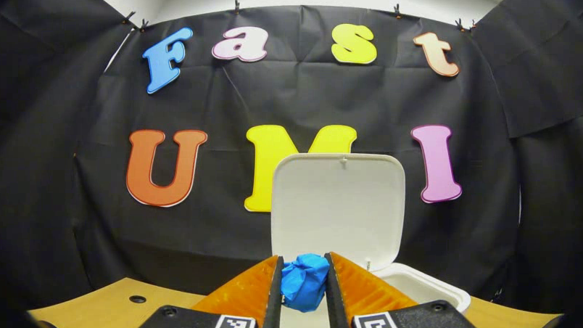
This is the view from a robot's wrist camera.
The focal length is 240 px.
Identify whichever of the spot at [320, 125] and the spot at [314, 233] lies farther from the camera.
A: the spot at [320, 125]
B: the spot at [314, 233]
-> A: the spot at [320, 125]
Which is nearest the camera out of the spot at [460, 41] and the spot at [143, 273]?
A: the spot at [460, 41]
B: the spot at [143, 273]
-> B: the spot at [143, 273]
Estimate how far the spot at [320, 125] lies from the spot at [470, 13] in the physical scene.
A: 46.1 inches
B: 75.7 inches
-> A: 46.1 inches
Depth to the spot at [228, 180], please.
A: 24.5 inches
B: 40.8 inches
C: 67.9 inches
D: 14.8 inches
-> A: 24.5 inches
need distance the spot at [111, 215] to the spot at [314, 233]
A: 12.5 inches
B: 2.6 inches
C: 27.2 inches
D: 5.7 inches
-> C: 27.2 inches
Between the spot at [470, 13] and the spot at [111, 215], which is nearer the lens?
A: the spot at [470, 13]
B: the spot at [111, 215]
-> B: the spot at [111, 215]
Measure the straight-line distance from the spot at [460, 41] to the spot at [143, 273].
A: 63.3 inches
B: 39.3 inches
-> A: 63.3 inches
